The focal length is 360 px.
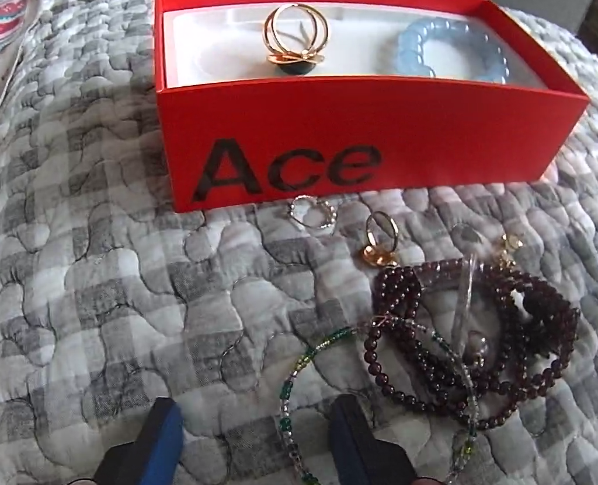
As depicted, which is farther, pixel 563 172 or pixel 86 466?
pixel 563 172

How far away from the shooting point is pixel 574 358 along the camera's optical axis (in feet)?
0.47

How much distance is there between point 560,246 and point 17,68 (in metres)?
0.35

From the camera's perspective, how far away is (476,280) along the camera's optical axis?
0.523ft

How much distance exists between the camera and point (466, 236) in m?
0.17

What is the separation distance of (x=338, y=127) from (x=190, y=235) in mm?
66

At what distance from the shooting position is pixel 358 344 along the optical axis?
137 millimetres

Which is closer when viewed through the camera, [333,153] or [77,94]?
[333,153]

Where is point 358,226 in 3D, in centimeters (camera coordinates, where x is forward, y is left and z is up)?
(16.8, -2.3, 0.6)

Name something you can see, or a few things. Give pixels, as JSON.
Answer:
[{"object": "pale blue bead bracelet", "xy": [451, 50]}, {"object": "small silver ring", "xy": [310, 213]}, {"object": "green bead string", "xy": [306, 422]}, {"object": "gold ring", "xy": [293, 34]}]

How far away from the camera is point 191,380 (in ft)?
0.40

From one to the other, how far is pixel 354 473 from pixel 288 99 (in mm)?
107

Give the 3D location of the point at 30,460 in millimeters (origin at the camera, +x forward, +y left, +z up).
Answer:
(102, 83, -67)

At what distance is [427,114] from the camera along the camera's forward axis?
148mm

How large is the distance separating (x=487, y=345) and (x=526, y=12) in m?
0.45

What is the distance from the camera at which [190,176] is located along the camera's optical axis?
148 millimetres

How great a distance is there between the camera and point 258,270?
0.494 ft
